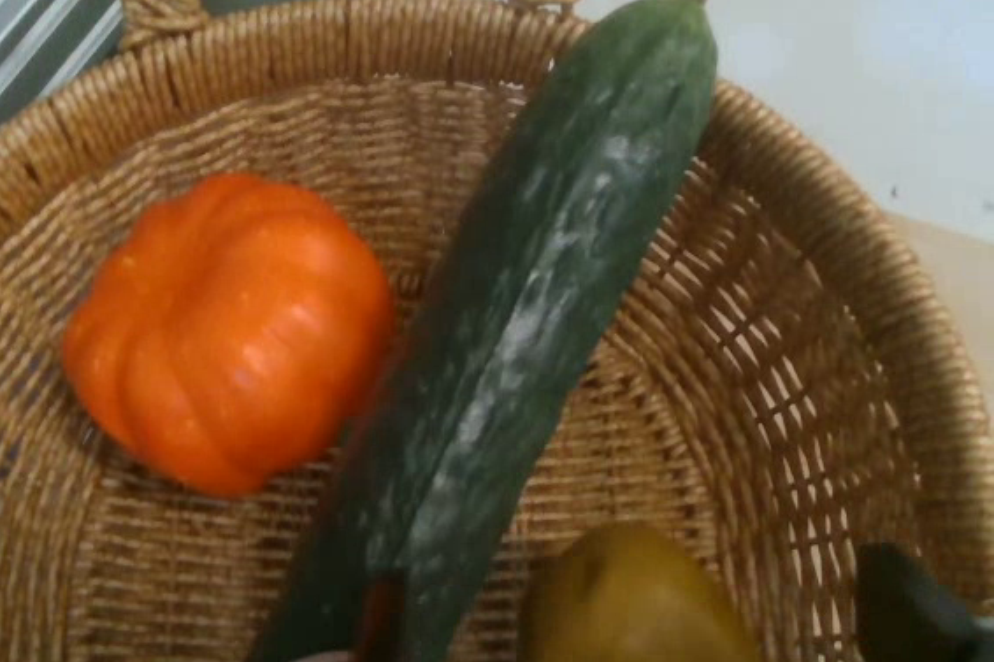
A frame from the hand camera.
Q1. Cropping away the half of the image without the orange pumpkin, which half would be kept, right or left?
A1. left

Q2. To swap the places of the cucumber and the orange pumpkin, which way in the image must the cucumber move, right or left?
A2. left

